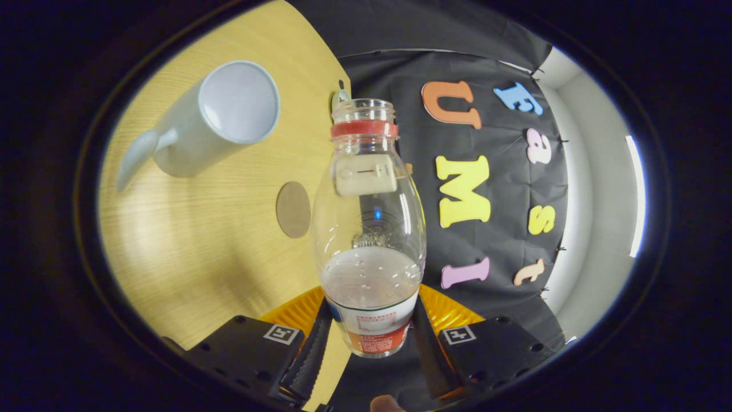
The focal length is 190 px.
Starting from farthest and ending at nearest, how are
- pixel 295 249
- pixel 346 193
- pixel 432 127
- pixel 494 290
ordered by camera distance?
1. pixel 494 290
2. pixel 432 127
3. pixel 295 249
4. pixel 346 193

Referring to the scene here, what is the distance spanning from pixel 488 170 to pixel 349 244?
0.963m

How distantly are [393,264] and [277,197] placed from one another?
0.257 metres

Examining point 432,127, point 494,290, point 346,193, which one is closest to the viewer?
point 346,193

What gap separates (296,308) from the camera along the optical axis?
98 mm

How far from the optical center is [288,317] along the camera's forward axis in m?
0.087

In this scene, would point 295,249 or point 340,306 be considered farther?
point 295,249

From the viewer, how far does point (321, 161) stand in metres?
0.436

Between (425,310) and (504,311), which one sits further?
(504,311)

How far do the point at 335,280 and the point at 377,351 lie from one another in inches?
3.44

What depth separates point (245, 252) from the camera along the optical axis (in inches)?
7.88

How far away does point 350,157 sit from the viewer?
0.086 metres

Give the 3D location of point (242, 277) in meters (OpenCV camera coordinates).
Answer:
(-0.164, 0.094, 0.184)

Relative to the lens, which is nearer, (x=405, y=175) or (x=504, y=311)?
(x=405, y=175)

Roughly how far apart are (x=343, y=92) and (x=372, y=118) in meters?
0.646

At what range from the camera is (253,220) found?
223 mm

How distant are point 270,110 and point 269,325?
0.647 ft

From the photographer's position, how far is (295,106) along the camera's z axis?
327 millimetres

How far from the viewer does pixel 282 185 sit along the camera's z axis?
0.964 feet

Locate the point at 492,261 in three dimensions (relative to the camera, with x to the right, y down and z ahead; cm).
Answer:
(67.1, 30.7, 86.0)

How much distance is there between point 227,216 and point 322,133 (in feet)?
1.204

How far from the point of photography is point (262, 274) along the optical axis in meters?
0.221

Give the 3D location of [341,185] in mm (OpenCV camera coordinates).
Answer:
(-14, -15, 85)
